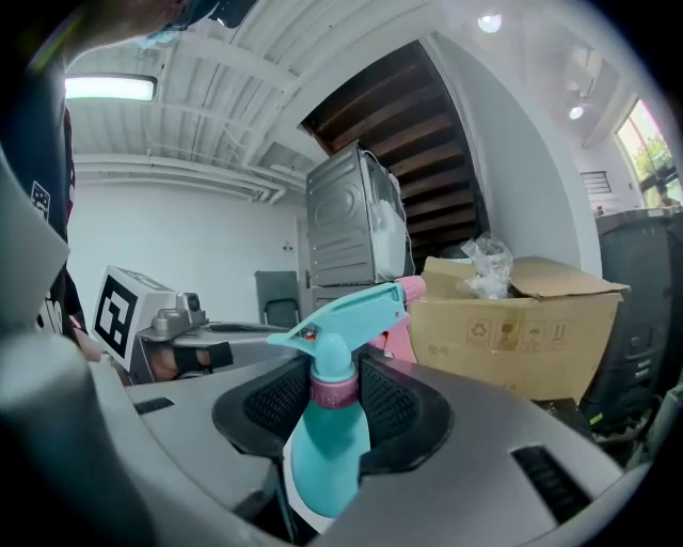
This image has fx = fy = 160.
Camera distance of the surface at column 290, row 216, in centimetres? Depth: 260.5 centimetres.
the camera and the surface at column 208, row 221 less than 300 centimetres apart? yes
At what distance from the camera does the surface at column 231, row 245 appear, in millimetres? Around 1881 millimetres.
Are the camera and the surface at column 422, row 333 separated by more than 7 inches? yes
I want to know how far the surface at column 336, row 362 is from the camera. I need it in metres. It's roughly 0.091 metres from the lens.
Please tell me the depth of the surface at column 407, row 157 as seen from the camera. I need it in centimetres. 140.4 centimetres.
